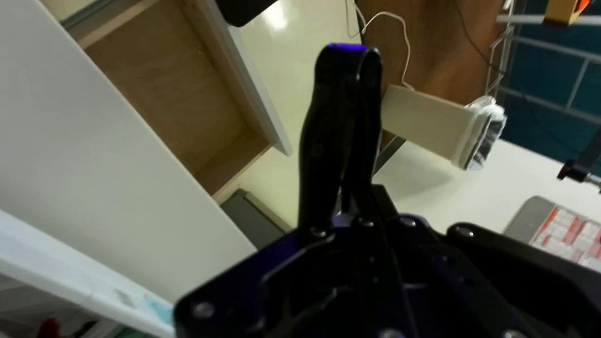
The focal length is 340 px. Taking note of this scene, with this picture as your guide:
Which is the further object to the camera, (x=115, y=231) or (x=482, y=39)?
(x=482, y=39)

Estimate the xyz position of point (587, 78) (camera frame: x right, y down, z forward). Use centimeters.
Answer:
(250.7, -81.9, 304.3)

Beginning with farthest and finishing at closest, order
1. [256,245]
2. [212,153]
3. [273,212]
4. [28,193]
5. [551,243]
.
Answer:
[551,243], [273,212], [256,245], [212,153], [28,193]

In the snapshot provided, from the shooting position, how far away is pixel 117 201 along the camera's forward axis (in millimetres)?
517

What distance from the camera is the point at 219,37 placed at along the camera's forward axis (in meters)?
0.582

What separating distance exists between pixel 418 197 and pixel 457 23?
1.453 meters

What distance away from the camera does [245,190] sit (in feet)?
6.124

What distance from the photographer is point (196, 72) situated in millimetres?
678

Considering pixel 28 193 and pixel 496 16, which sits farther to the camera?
pixel 496 16

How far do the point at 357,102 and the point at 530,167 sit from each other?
121.70 inches

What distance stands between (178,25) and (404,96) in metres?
2.145

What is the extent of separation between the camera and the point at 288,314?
109 mm

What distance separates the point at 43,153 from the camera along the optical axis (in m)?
0.422

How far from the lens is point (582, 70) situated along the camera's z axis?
2.919 meters

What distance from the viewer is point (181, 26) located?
0.619 meters

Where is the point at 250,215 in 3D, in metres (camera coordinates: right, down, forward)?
(-0.273, 0.236, 1.810)

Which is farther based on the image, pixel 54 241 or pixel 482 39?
pixel 482 39

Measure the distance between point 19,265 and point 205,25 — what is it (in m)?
0.433

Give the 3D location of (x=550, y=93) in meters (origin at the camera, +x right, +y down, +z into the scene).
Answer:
(2.457, -0.772, 3.422)

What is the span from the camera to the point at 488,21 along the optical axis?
3.169 m

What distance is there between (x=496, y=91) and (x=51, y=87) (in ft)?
14.504

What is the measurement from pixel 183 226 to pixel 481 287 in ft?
1.991

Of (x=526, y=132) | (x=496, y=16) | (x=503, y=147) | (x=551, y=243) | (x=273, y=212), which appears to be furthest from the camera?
(x=526, y=132)
